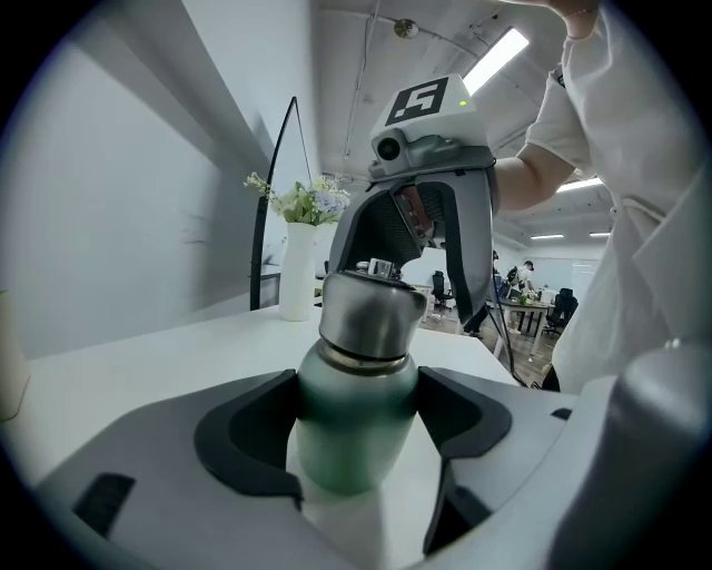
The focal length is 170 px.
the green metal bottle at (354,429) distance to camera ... 7.4 cm
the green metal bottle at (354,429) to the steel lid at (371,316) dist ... 6.3 cm
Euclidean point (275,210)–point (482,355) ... 59.2 cm
